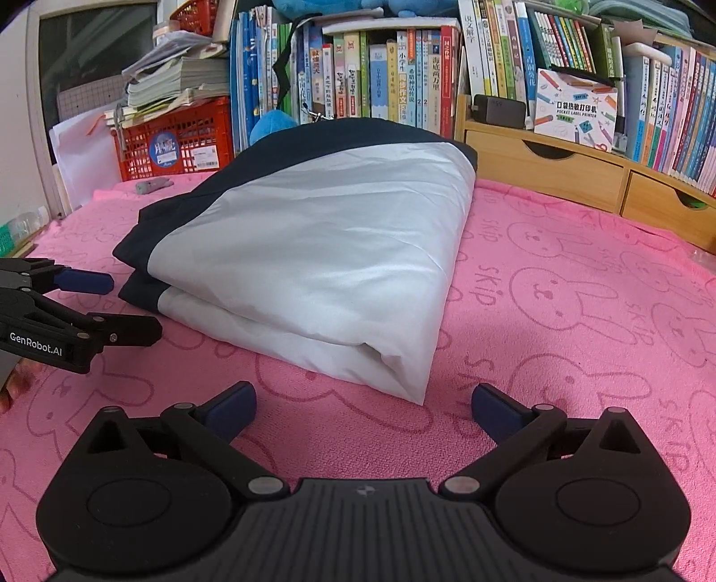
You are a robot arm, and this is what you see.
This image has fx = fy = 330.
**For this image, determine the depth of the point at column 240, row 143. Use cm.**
approx. 48.4 cm

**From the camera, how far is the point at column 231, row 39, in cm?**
approx. 36.8 cm

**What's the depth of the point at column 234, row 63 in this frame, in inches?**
approx. 15.6 in

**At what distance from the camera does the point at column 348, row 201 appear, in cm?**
approx. 21.4 cm

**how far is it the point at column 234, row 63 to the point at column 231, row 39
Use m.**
approx. 0.046 m

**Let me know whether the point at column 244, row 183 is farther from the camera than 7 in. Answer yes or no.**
yes

